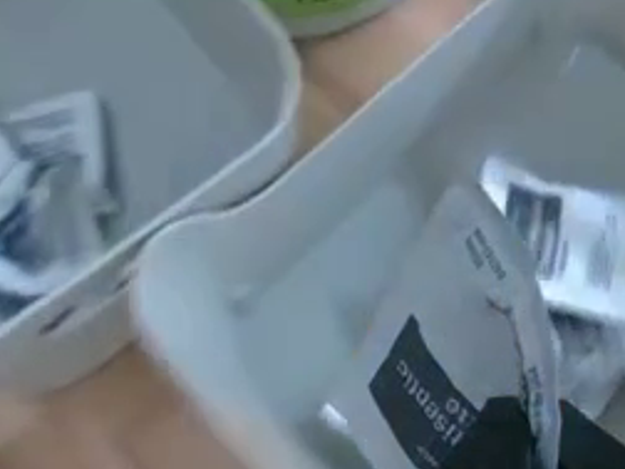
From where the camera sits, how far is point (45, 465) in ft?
0.901

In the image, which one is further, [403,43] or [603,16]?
[403,43]

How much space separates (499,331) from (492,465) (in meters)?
0.027

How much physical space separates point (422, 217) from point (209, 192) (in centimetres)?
9.6

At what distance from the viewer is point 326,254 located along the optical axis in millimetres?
282

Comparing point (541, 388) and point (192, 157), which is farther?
point (192, 157)

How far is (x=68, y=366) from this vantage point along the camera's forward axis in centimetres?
25.9

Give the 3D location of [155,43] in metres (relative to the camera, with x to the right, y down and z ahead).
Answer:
(-0.055, -0.069, 0.314)

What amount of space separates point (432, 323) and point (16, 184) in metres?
0.204

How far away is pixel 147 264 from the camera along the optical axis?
0.671 ft

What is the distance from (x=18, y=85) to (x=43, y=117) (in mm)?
21

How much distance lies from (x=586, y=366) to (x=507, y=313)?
159 millimetres

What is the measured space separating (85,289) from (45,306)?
1.1 cm

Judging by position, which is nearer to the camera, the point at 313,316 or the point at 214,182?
the point at 214,182

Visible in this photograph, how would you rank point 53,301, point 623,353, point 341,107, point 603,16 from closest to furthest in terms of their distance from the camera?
1. point 53,301
2. point 623,353
3. point 603,16
4. point 341,107

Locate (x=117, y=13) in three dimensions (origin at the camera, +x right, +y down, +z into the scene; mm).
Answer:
(-70, -81, 320)

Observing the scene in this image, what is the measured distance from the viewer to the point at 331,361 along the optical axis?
0.891ft

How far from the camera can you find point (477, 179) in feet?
0.927

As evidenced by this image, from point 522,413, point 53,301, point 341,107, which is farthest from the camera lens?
point 341,107

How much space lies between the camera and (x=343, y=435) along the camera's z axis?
264 mm

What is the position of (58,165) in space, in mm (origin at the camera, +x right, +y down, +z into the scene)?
(-83, -23, 291)

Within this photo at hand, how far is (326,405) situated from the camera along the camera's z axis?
26.4 cm

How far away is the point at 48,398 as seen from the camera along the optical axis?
0.925ft
